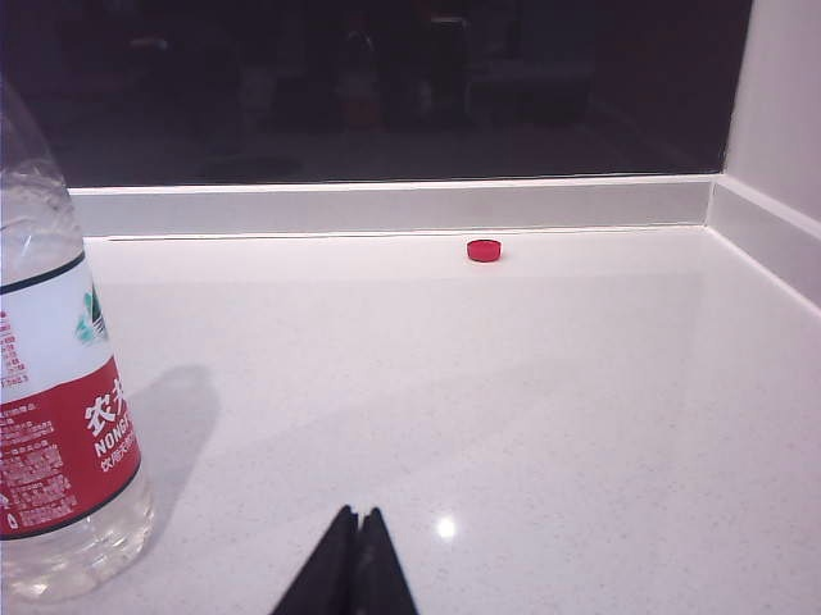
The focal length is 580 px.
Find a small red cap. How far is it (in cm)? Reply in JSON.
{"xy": [485, 250], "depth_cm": 55.5}
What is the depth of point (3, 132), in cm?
17.6
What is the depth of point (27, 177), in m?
0.180
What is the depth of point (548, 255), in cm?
56.3
